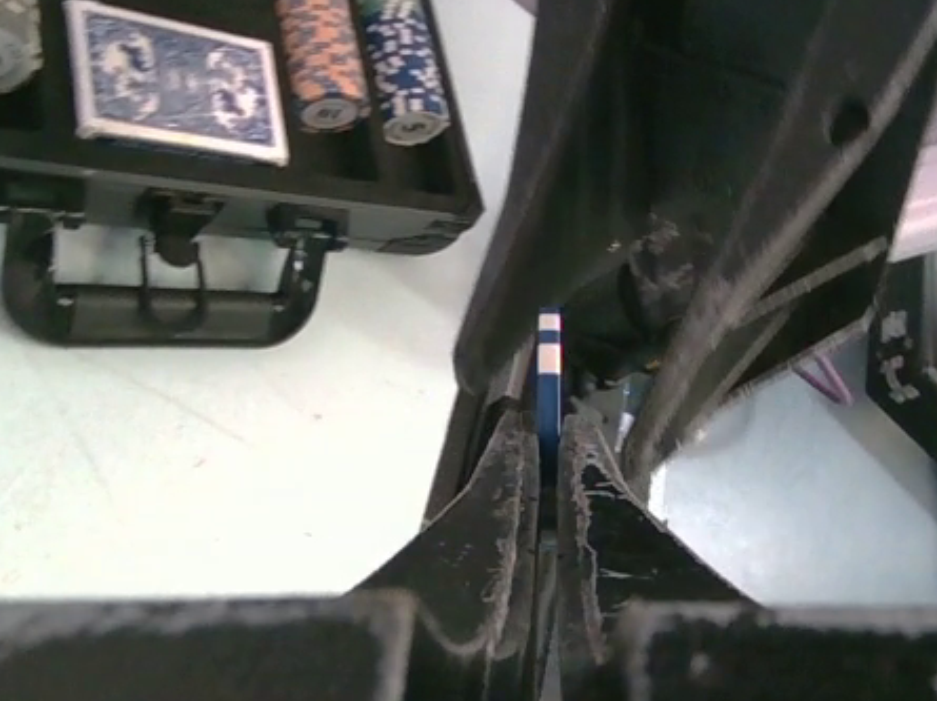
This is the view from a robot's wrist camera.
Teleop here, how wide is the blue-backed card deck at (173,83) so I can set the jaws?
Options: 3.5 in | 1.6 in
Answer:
3.5 in
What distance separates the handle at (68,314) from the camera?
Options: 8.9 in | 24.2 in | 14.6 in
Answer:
14.6 in
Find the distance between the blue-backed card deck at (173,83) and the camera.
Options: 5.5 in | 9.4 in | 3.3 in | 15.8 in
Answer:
15.8 in
